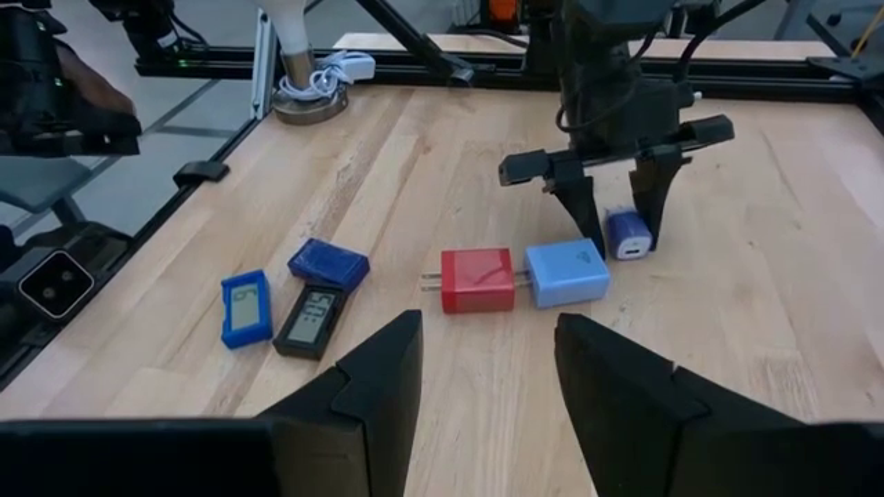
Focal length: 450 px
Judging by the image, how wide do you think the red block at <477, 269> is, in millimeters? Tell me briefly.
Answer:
Something like 54 mm.
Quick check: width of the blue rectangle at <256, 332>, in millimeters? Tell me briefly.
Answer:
Close to 37 mm.
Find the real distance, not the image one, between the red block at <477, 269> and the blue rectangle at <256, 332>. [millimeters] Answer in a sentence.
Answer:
It's about 173 mm.
